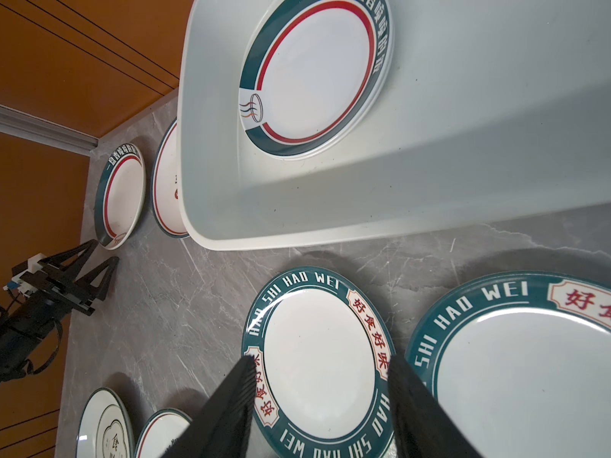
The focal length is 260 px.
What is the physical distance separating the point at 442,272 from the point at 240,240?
0.173 meters

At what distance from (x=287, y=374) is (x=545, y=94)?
0.332 meters

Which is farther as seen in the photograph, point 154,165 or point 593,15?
point 154,165

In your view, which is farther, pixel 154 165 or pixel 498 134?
pixel 154 165

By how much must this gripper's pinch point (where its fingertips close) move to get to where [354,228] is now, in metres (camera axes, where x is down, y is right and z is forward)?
(-0.048, 0.027, 0.068)

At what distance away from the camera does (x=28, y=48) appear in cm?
45.3

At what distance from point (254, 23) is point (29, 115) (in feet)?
2.097

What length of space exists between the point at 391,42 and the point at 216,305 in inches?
14.07

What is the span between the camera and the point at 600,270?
0.528 feet

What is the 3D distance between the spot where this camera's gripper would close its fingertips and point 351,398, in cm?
18.0

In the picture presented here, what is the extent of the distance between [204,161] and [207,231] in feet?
0.306

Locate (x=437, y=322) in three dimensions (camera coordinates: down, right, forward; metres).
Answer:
(0.069, 0.105, 0.200)

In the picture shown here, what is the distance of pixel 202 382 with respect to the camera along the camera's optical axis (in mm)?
367

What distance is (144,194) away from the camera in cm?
49.7

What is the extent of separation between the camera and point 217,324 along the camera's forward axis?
363 mm

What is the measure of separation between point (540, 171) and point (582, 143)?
0.028 metres

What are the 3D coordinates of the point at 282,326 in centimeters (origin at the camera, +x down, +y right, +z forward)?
(10.2, -2.5, 29.4)

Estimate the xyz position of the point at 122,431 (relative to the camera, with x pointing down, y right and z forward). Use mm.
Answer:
(316, -304, 457)

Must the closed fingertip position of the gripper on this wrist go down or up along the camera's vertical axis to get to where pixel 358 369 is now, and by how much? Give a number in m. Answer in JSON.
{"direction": "down", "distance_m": 0.074}

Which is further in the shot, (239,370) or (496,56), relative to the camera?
(496,56)

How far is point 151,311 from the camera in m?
0.457

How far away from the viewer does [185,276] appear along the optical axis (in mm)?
415

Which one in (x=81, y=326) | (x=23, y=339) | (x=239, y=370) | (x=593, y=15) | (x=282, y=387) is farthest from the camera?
(x=81, y=326)

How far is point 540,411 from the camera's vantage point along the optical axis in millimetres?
168

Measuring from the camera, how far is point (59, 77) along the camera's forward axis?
518mm

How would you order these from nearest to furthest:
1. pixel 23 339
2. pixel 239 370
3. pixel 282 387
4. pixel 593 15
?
pixel 239 370 < pixel 593 15 < pixel 282 387 < pixel 23 339

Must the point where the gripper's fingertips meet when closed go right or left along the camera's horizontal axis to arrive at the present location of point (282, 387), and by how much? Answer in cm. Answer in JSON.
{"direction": "left", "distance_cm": 2.9}
